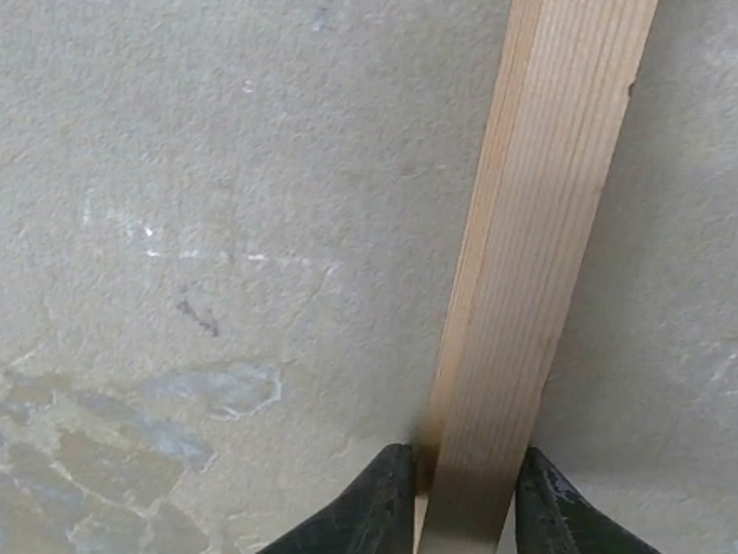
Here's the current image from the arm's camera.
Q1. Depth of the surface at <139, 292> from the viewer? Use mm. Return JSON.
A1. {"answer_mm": 154}

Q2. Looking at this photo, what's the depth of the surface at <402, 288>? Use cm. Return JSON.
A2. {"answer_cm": 13.8}

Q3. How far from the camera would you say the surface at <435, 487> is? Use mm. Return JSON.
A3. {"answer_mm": 133}

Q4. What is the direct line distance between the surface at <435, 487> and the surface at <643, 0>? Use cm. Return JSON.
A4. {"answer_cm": 8.8}

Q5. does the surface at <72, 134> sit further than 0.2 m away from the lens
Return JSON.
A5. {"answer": false}

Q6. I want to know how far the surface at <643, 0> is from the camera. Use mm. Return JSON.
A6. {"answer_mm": 97}

